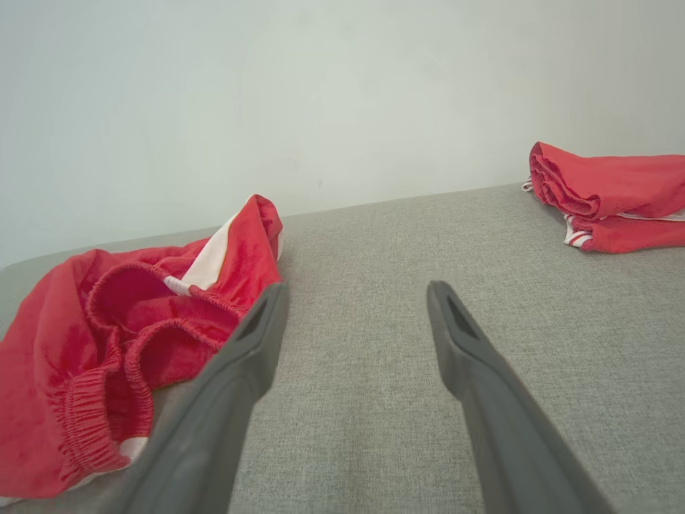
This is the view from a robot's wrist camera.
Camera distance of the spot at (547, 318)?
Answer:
20.8 centimetres.
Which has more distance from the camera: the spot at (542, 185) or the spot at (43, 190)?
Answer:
The spot at (43, 190).
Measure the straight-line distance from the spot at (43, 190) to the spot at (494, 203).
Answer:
79.3 centimetres.
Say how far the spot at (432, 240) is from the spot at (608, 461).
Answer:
21.6 centimetres.
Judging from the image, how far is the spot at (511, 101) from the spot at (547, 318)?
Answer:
42.6 centimetres.
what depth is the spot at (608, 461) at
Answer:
13.5 centimetres.
